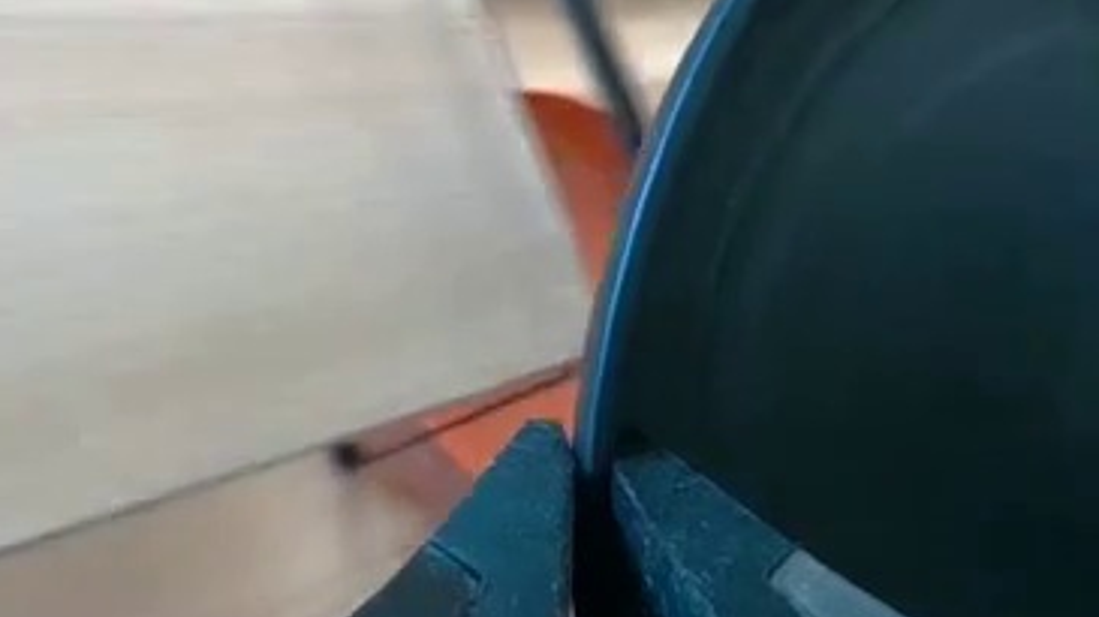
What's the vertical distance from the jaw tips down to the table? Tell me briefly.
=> I'd estimate 8.5cm.
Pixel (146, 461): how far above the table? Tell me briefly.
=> It's 0.0cm up.
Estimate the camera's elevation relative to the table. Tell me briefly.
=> The camera is at 16.9cm.
